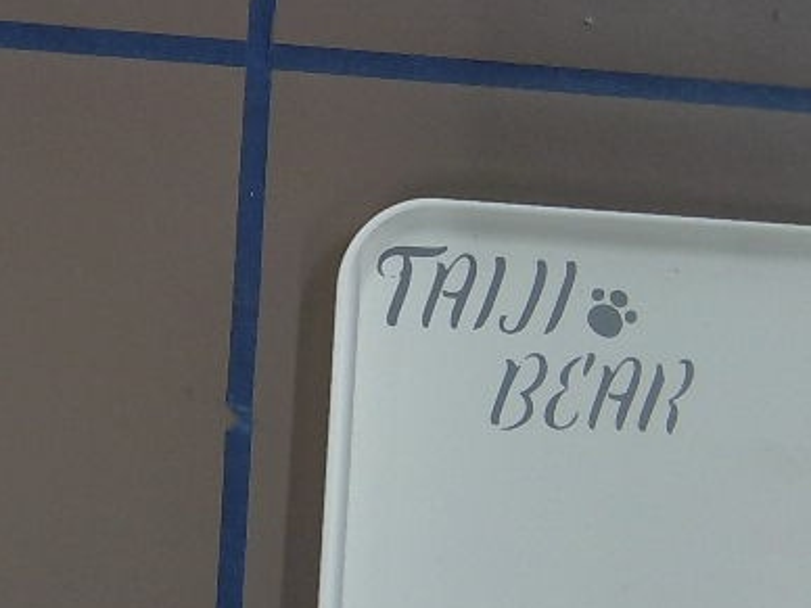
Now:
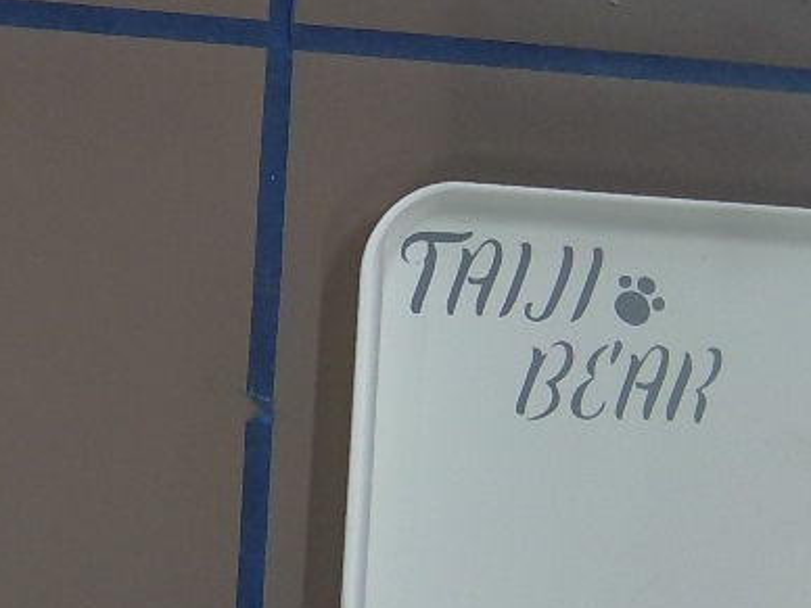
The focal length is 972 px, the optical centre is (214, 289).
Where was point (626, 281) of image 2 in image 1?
[598, 294]
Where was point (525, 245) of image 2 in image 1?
[499, 259]
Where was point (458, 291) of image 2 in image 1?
[433, 305]
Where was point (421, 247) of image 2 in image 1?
[396, 262]
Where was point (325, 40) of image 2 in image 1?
[303, 60]
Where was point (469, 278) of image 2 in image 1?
[443, 292]
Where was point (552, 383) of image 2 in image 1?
[526, 394]
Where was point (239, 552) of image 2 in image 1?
[218, 559]
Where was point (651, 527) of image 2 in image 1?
[623, 536]
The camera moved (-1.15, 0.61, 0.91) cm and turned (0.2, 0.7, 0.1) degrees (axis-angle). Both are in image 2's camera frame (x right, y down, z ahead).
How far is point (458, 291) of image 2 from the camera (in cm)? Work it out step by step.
Same point in image 1: (433, 305)
Lens distortion: small
With the camera's turn undone = (433, 305) rotated by (-0.2, -0.7, -0.1) degrees = (421, 308)
Disparity in x = 421 - 458 = -37 px
Pixels from centre = 421 - 214 = 207 px
Depth = (focal length × move right - pixels from centre × move ahead) / disparity = (972 × (-1.15) - 207 × 0.91) / (-37) = (-1117.8 - 188.37) / (-37) = -1306.17 / (-37) = 35.3 cm
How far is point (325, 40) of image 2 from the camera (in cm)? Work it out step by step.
Same point in image 1: (303, 60)
Lens distortion: small
With the camera's turn undone = (303, 60) rotated by (-0.2, -0.7, -0.1) degrees = (291, 64)
Disparity in x = 291 - 325 = -34 px
Pixels from centre = 291 - 214 = 77 px
Depth = (focal length × move right - pixels from centre × move ahead) / disparity = (972 × (-1.15) - 77 × 0.91) / (-34) = (-1117.8 - 70.07) / (-34) = -1187.87 / (-34) = 34.9 cm
